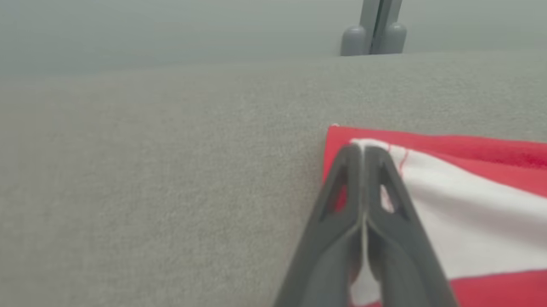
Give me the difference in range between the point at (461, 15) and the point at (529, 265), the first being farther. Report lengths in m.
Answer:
0.466
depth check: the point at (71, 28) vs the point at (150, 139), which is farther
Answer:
point at (71, 28)
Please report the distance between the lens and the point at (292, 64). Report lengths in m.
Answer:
0.367
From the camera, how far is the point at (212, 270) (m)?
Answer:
0.224
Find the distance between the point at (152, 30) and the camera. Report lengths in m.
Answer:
0.613
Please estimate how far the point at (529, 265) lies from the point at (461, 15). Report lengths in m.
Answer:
0.584
